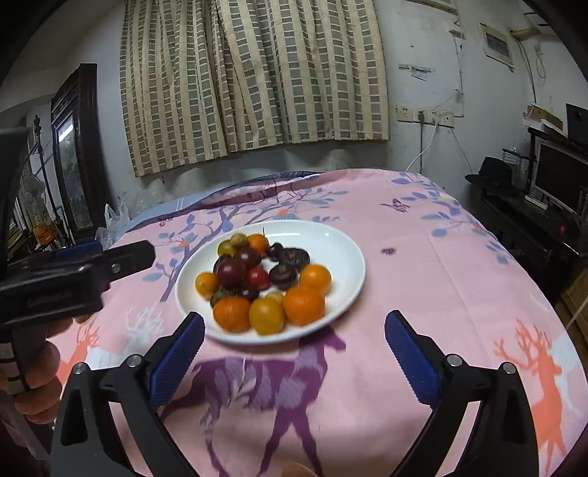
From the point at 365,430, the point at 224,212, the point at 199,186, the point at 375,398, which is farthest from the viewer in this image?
the point at 199,186

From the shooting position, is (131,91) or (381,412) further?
(131,91)

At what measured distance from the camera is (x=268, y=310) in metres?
0.21

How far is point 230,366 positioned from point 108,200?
1806 millimetres

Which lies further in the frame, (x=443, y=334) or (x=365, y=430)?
(x=443, y=334)

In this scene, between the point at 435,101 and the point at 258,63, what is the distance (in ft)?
2.88

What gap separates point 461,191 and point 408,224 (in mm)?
987

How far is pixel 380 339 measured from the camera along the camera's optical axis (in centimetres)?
20.9

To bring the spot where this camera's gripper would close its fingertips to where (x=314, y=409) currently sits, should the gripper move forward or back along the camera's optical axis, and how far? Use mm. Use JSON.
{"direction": "forward", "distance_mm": 30}

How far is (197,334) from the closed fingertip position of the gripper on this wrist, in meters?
0.06

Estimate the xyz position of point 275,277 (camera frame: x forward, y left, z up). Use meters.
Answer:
(0.278, 0.025, -0.034)

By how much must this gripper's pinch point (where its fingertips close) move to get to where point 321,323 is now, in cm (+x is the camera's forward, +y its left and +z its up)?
(7.3, -2.3, -3.1)

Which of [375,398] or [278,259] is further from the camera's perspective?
[278,259]

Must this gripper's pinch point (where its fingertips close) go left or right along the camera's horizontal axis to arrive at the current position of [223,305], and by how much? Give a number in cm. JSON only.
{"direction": "left", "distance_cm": 7.7}

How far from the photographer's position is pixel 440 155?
93.6 cm

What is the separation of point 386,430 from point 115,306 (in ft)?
1.37

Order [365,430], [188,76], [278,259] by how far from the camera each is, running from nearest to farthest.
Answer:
1. [365,430]
2. [278,259]
3. [188,76]

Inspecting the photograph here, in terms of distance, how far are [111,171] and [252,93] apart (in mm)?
1187

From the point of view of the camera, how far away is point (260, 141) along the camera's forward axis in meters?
0.94

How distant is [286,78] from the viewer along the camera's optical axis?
0.78 metres

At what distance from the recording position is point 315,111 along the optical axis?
865 mm

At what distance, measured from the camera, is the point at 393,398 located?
153mm

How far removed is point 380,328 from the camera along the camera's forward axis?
0.723 feet

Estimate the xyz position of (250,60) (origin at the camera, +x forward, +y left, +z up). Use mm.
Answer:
(719, 197, 831)

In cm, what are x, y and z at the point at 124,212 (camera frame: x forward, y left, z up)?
(104.9, 101.8, 22.3)

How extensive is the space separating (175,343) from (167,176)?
1.39m

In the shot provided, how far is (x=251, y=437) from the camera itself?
140 millimetres
